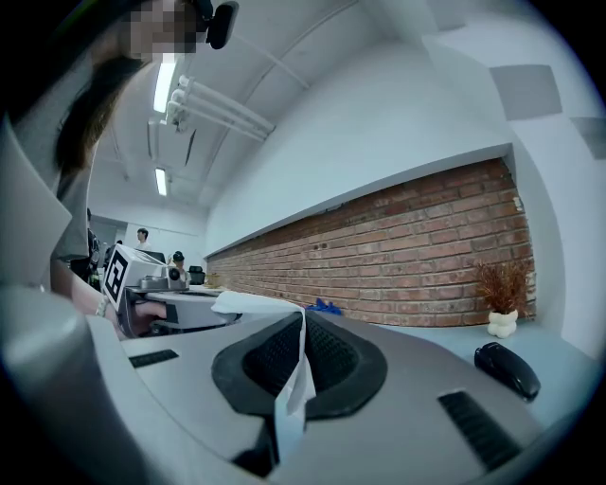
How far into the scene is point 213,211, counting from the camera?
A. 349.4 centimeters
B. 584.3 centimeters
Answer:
A. 349.4 centimeters
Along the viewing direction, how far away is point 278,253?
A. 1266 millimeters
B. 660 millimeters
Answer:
A. 1266 millimeters
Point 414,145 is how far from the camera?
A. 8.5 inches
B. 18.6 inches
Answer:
B. 18.6 inches
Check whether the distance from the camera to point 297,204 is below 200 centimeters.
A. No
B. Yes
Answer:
B. Yes
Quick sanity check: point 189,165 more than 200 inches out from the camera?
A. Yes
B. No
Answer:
B. No
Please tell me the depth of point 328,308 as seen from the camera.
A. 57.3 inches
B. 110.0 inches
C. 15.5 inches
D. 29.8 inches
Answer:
D. 29.8 inches
